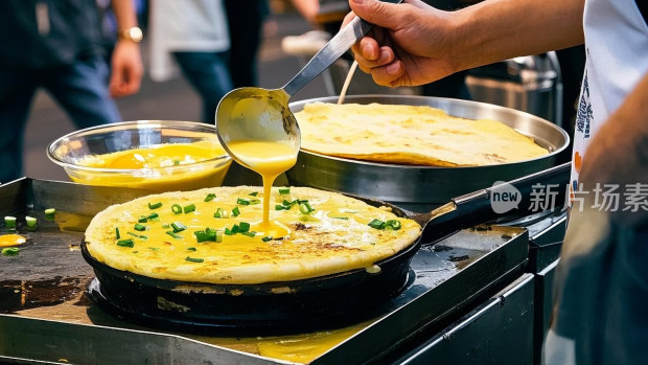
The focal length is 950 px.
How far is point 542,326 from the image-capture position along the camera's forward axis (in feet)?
7.00

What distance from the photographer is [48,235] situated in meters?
2.08

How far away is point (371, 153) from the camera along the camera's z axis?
2.38 metres

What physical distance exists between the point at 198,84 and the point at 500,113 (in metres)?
3.18

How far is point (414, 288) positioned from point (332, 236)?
7.1 inches

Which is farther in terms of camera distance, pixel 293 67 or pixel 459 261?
pixel 293 67

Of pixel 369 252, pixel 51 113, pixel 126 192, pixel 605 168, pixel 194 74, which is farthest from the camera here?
pixel 51 113

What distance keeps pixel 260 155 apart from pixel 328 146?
434mm

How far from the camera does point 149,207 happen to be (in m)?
2.02

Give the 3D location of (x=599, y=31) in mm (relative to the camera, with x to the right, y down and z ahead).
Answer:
(449, -245, 1564)

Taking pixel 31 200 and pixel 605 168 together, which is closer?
pixel 605 168

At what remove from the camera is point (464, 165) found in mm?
2292

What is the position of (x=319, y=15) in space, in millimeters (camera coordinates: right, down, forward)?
(-22, -770, 4395)

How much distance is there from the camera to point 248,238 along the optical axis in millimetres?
1808

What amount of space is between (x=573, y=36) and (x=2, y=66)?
2.71 m

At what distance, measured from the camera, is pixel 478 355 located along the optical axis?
1836 millimetres

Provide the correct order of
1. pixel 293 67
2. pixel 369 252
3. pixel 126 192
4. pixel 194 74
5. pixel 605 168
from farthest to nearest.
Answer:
pixel 293 67 → pixel 194 74 → pixel 126 192 → pixel 369 252 → pixel 605 168

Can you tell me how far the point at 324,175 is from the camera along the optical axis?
2.34 meters

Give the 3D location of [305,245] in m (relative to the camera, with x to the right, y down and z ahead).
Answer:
(-0.03, 0.12, 1.75)

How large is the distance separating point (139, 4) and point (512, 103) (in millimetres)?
10715

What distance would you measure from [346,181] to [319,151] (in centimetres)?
17

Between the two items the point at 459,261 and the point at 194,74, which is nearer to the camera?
the point at 459,261

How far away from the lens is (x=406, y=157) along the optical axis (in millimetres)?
2350
